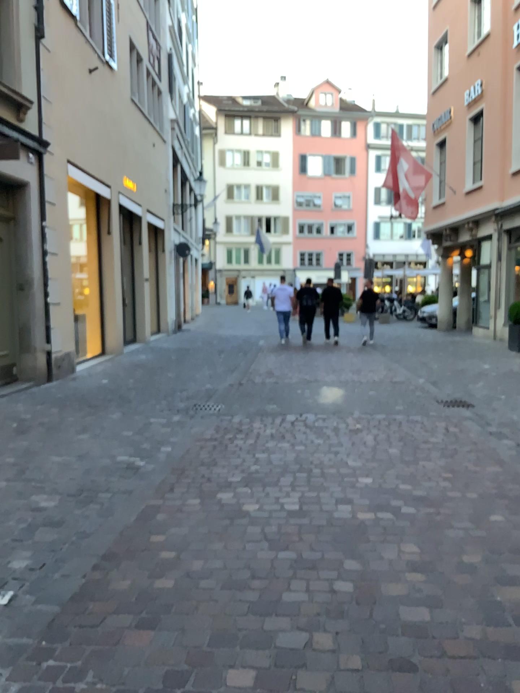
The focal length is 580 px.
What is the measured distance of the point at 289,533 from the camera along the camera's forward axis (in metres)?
3.12

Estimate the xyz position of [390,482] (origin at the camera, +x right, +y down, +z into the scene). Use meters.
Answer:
(0.89, 0.97, 3.95)

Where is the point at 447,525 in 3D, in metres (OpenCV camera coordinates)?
(1.04, 1.03, 3.22)

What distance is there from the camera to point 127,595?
2527 millimetres

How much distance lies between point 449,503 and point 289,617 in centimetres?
162

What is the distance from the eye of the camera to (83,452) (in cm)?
480

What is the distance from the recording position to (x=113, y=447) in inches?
196

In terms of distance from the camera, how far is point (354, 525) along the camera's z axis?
3.22 m

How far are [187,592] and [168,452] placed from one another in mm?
2370

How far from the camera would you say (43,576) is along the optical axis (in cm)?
274

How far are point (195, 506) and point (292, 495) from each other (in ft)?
2.05

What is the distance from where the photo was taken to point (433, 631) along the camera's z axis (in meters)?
2.20

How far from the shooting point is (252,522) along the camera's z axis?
3295mm

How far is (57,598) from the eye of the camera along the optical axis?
2531 mm

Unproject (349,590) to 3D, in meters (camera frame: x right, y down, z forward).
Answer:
(0.39, 1.08, 2.51)
